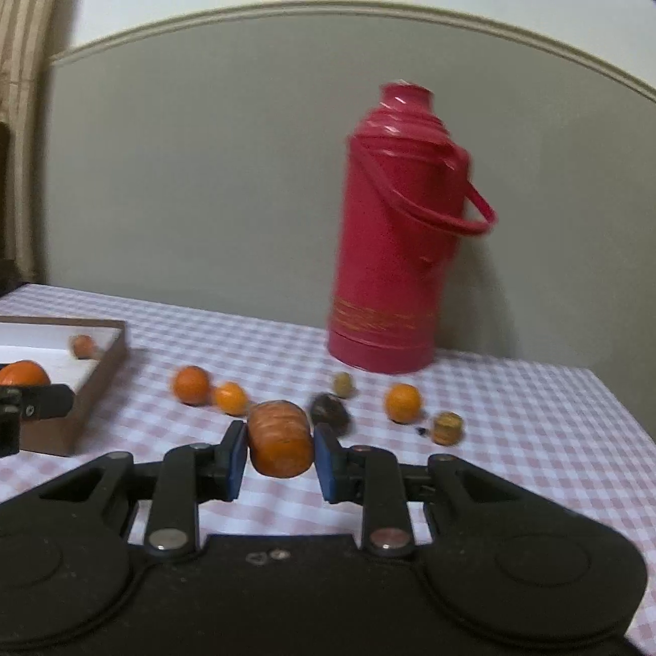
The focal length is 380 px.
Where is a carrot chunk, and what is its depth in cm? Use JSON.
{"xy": [280, 438], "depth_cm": 13.1}
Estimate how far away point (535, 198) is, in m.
0.458
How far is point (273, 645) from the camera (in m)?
0.035
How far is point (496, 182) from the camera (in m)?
0.471
